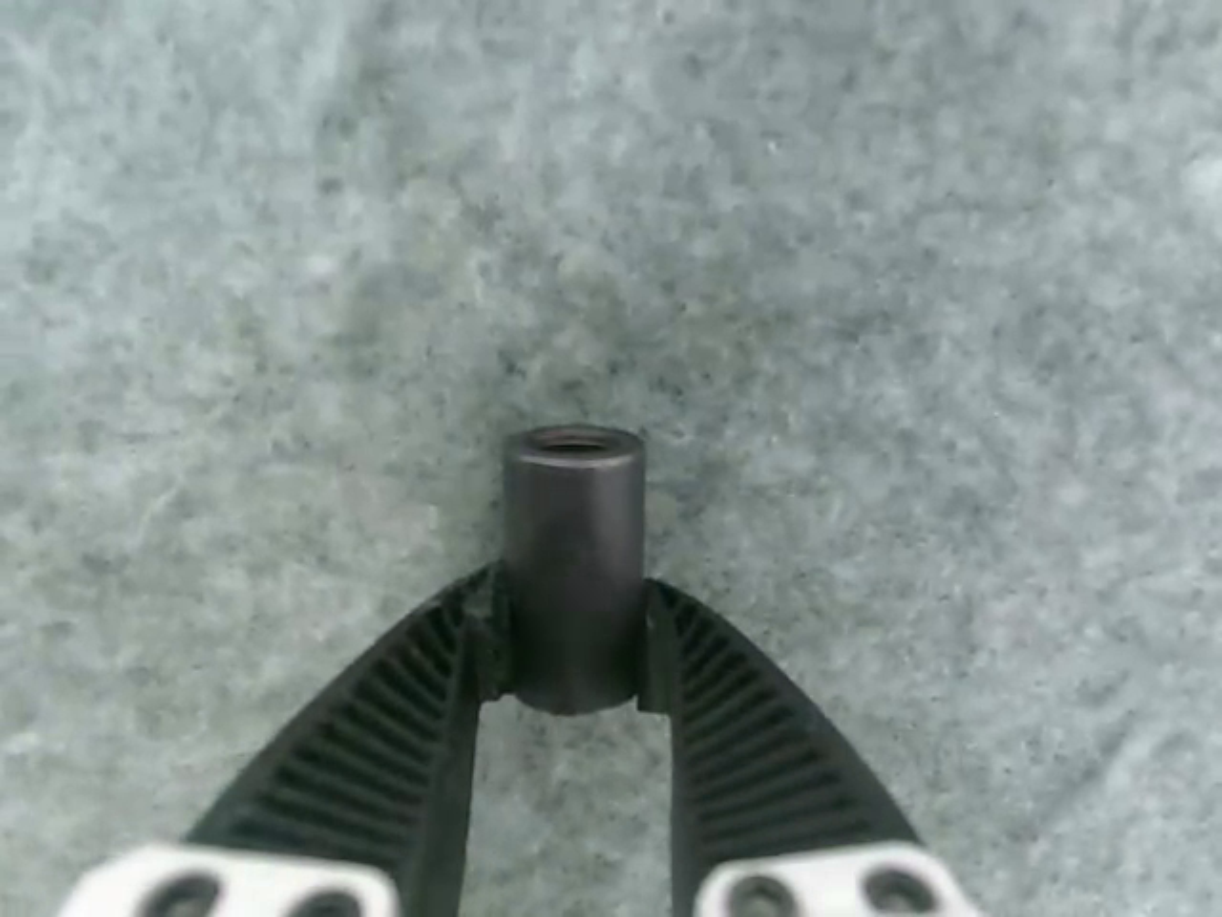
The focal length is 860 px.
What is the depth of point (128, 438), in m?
0.12
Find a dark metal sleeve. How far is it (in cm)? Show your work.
Position in the image: (575, 478)
Opposite edges: (574, 426), (574, 713)
Apparent size = 713 - 426 = 287 px
Actual size ~ 3.8 cm
Depth = focal length * actual size / apparent size = 860 * 3.8 / 287 = 11.4 cm
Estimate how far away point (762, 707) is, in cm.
9.7
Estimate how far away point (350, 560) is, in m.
0.13
